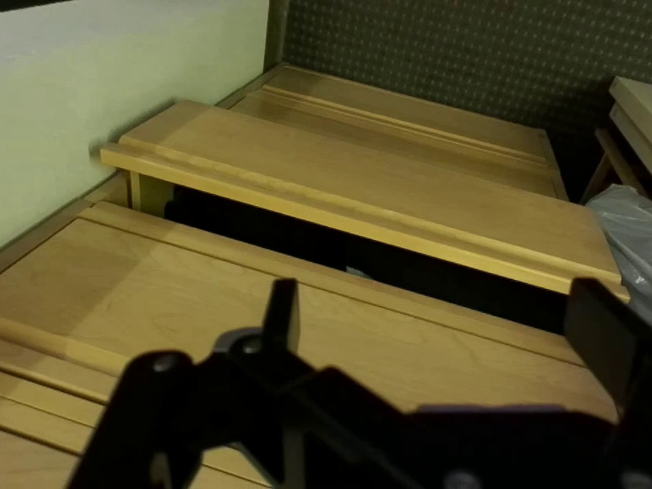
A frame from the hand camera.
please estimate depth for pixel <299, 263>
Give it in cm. 57.3 cm.
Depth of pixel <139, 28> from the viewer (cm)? 63.1 cm.
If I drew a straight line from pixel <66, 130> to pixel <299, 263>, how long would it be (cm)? 29.3 cm.
